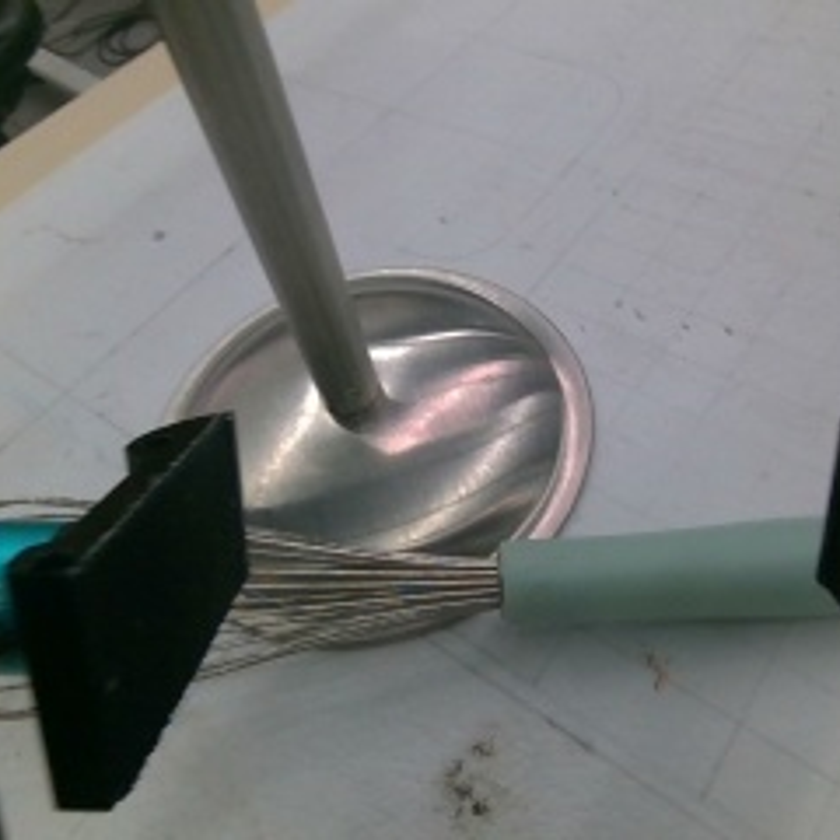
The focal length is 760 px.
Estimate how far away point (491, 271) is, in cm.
29.2
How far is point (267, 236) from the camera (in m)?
0.18
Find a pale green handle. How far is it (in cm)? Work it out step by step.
Location: (729, 568)
Opposite edges: (670, 532), (672, 616)
Apparent span = sqrt((672 - 670)^2 + (616 - 532)^2) = 84 px
True span ≈ 2.1 cm
Depth = focal length * true span / apparent span = 760 * 2.1 / 84 = 19.0 cm
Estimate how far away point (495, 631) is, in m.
0.21
